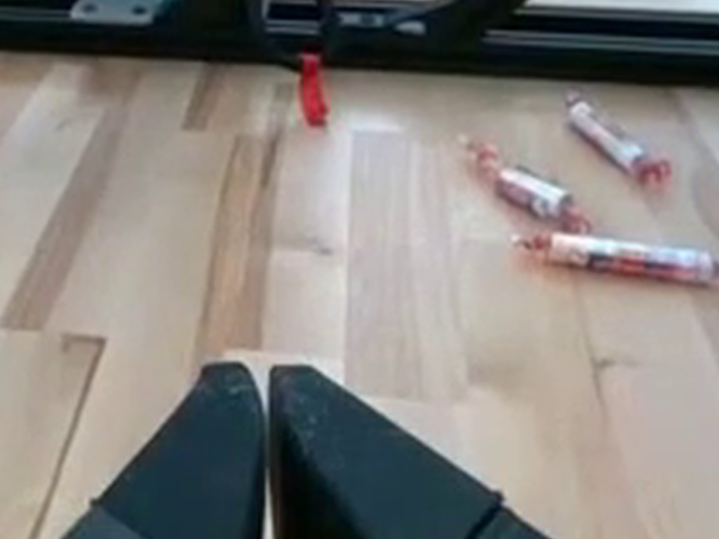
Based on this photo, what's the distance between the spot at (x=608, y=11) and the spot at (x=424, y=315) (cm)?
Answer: About 34.3 cm.
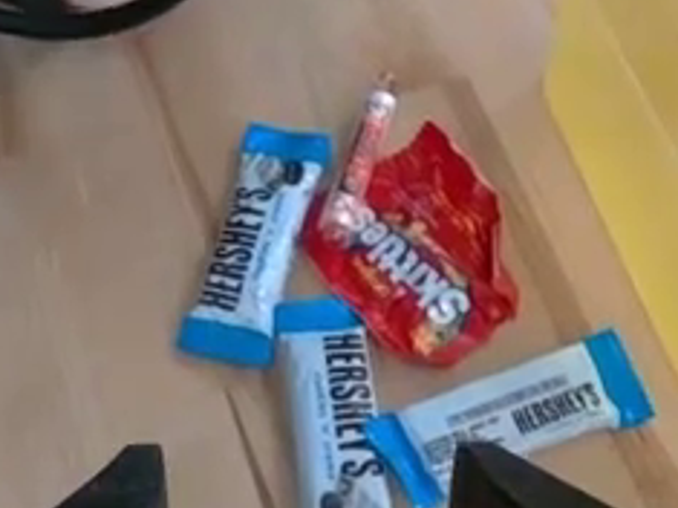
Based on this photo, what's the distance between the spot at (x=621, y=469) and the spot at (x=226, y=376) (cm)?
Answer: About 13.7 cm.
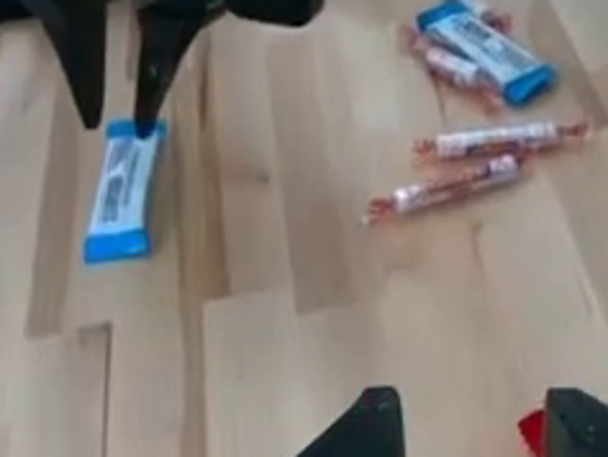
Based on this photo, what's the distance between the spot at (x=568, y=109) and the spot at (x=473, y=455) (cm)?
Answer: About 20.9 cm.
